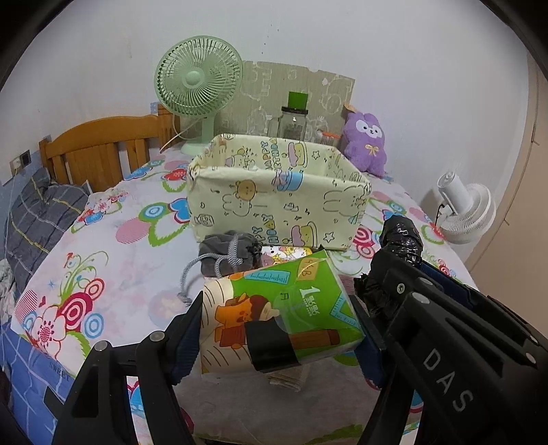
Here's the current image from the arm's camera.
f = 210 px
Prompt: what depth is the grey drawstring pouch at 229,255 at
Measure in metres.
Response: Approximately 0.169 metres.

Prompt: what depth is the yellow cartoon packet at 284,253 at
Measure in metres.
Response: Approximately 0.216 metres.

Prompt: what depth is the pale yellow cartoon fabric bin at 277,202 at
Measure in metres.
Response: Approximately 0.210 metres.

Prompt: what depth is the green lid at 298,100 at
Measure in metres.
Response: Approximately 0.451 metres.

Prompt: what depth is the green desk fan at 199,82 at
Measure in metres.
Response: Approximately 0.339 metres.

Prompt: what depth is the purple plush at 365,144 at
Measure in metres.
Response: Approximately 0.514 metres.

